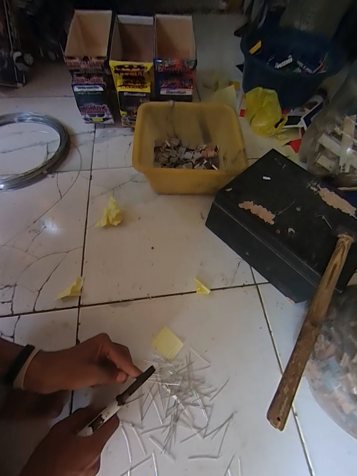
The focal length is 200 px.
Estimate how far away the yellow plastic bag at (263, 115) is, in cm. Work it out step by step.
Edge pixels: (266, 88), (266, 138)
Real span ≈ 16.7 cm
Span in pixels = 138 - 88 = 50 px
Distance = focal length × real span / span in pixels = 200 × 16.7 / 50 = 66.8 cm
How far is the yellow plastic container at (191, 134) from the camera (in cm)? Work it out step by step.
Edge pixels: (131, 150), (246, 151)
Real span ≈ 31.9 cm
Span in pixels = √((246 - 131)² + (151 - 150)²) = 115 px
Distance = focal length × real span / span in pixels = 200 × 31.9 / 115 = 55.5 cm
